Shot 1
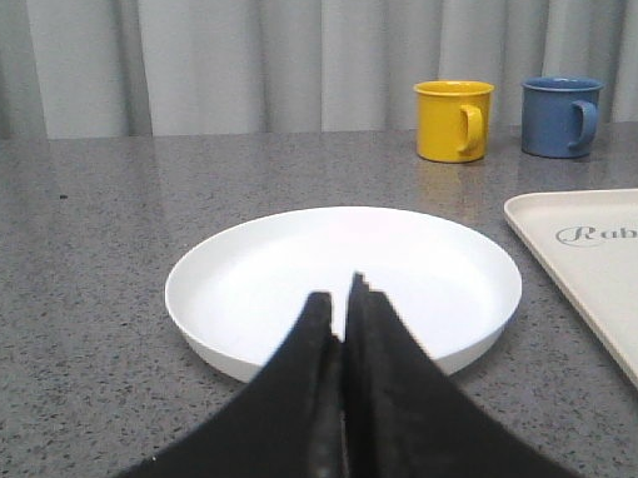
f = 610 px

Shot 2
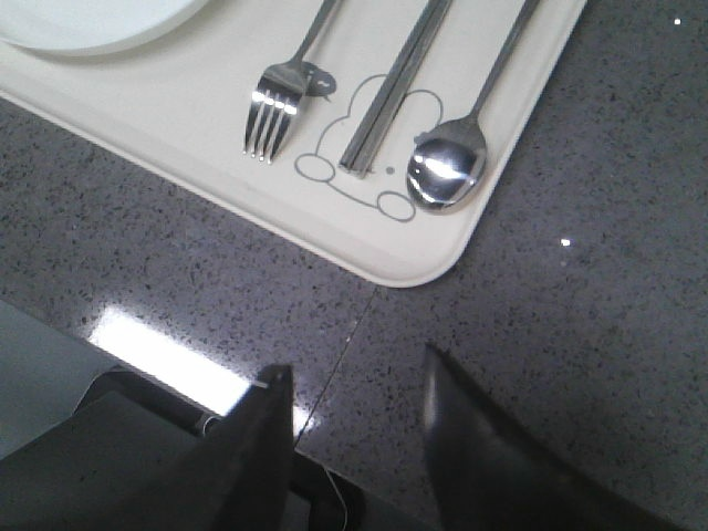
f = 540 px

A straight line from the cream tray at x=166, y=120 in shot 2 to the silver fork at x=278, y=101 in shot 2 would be 6.1 centimetres long.
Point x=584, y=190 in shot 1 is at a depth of 43.9 centimetres.
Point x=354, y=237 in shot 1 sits 40.7 centimetres from the camera.
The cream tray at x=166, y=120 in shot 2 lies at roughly 29.3 centimetres from the camera.
